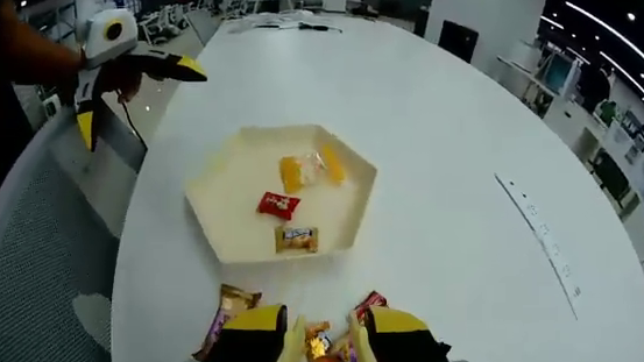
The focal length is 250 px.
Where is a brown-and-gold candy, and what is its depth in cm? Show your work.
Location: (296, 240)
Edge pixels: (275, 240), (318, 240)
Size in the image = 318 - 275 = 43 px
Real size ~ 4.3 cm
Distance from the camera = focal length * real size / size in the image = 250 * 4.3 / 43 = 25.0 cm
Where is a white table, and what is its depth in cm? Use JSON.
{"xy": [460, 169], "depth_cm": 35.8}
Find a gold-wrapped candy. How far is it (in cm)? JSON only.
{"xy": [318, 346], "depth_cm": 17.6}
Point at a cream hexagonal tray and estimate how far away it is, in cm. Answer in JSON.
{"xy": [226, 246], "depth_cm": 23.1}
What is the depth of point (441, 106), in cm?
51.0
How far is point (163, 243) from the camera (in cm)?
22.8
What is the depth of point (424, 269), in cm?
24.1
